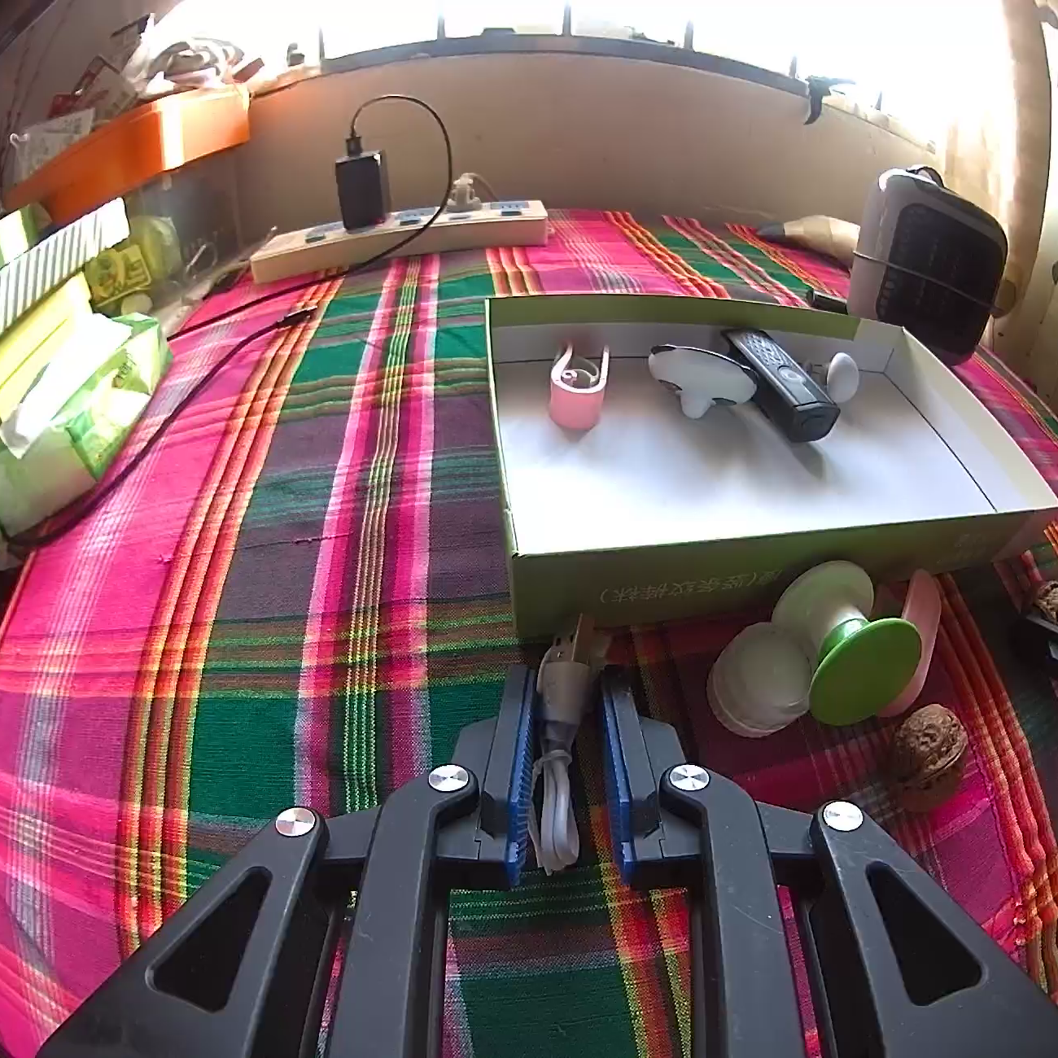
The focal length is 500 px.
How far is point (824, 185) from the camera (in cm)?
45.1
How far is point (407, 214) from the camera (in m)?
0.34
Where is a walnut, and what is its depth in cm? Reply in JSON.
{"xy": [928, 762], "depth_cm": 9.3}
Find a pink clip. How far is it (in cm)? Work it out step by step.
Pixel: (574, 376)
Edge pixels: (551, 384), (604, 389)
Apparent size = √((604 - 551)² + (389 - 384)²) = 53 px
True size ≈ 2.0 cm
Distance from the camera = focal length × true size / apparent size = 500 × 2.0 / 53 = 18.9 cm
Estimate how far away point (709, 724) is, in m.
0.12
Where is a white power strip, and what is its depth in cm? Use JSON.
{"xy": [516, 222], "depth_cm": 32.9}
